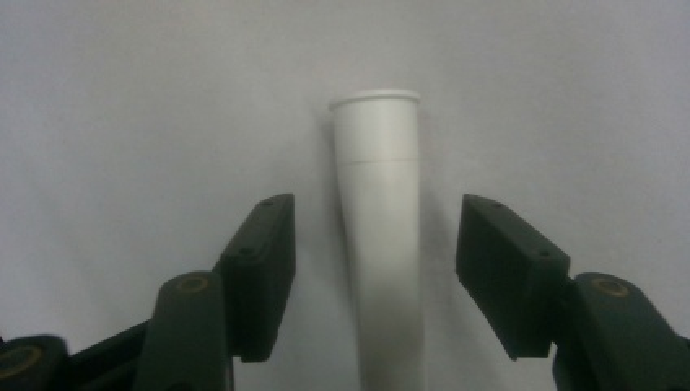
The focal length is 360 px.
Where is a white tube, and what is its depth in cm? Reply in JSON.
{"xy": [379, 237], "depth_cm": 9.1}
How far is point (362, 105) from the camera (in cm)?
10.0
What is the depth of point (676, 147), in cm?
12.6
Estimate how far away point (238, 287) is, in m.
0.068
